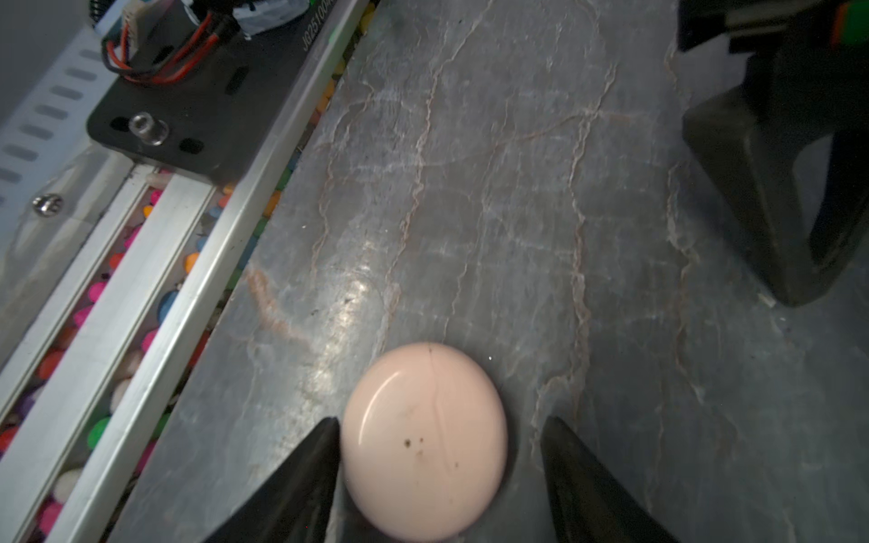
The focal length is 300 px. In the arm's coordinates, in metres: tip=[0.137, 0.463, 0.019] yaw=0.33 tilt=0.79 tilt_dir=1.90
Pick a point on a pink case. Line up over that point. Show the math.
Pink case: pixel (426, 441)
Spot straight below the gripper: (438, 437)
Error right in the picture ≈ -0.004 m
Error up in the picture ≈ 0.001 m
Picture right, in the arm's axes = (cos(yaw), sin(yaw)) = (cos(0.33), sin(0.33)) = (0.946, 0.324)
Picture up, in the arm's axes = (-sin(yaw), cos(yaw)) = (-0.324, 0.946)
Move = error right · picture right + error up · picture up = -0.004 · (0.946, 0.324) + 0.001 · (-0.324, 0.946) = (-0.004, 0.000) m
Target = tip + move = (0.137, 0.463) + (-0.004, 0.000) = (0.133, 0.463) m
Distance to move = √((-0.004)² + 0.000²) = 0.004 m
Lined up before moving (within 0.02 m)? 0.004 < 0.02, so yes
